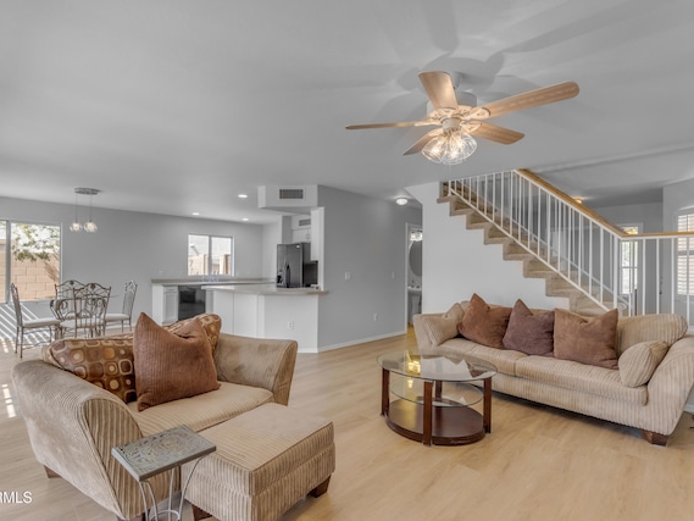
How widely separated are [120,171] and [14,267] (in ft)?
11.7

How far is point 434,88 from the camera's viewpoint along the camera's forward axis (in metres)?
1.91

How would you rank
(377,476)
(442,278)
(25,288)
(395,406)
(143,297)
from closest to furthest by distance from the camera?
1. (377,476)
2. (395,406)
3. (442,278)
4. (25,288)
5. (143,297)

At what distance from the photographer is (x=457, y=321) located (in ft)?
13.2

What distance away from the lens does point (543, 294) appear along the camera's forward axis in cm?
428

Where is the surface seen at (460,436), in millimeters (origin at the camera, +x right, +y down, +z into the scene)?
(782, 1218, 2589)

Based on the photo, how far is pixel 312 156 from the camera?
3900 millimetres

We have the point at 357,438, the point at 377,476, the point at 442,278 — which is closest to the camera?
the point at 377,476

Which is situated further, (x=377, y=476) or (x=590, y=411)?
(x=590, y=411)

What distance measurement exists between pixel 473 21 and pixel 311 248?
4166mm

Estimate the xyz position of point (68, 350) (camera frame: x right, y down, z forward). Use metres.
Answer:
(-1.52, 0.49, 1.97)

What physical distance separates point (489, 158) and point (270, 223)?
6.58 metres

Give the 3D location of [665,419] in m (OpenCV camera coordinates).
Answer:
(2.13, 1.06, 2.55)

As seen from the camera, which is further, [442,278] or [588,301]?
[442,278]

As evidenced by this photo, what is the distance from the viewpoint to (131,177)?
476 cm

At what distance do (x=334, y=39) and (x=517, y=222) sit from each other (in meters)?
3.89

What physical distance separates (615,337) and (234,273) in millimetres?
7845

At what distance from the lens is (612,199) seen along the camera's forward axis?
6349 millimetres

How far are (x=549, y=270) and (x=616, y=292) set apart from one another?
2.31ft

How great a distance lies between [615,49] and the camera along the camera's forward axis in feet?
6.59

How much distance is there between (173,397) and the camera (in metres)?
2.07

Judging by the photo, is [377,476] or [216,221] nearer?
[377,476]

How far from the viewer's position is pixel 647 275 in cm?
650
